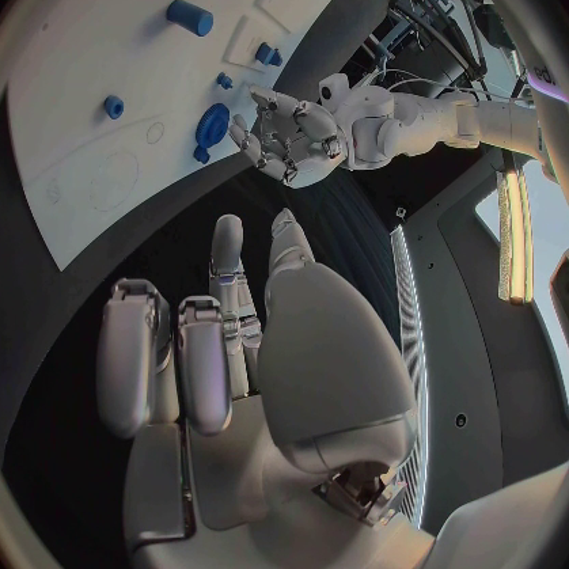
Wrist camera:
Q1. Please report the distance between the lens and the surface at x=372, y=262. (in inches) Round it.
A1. 71 in.

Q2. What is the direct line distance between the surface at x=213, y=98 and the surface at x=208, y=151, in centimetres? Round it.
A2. 10 cm.

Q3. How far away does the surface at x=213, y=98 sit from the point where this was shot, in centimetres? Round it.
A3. 18 cm.

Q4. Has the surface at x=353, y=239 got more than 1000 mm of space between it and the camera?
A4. Yes.

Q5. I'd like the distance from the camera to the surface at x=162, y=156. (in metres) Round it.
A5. 0.18 m.

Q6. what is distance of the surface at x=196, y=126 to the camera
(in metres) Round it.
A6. 0.20 m.

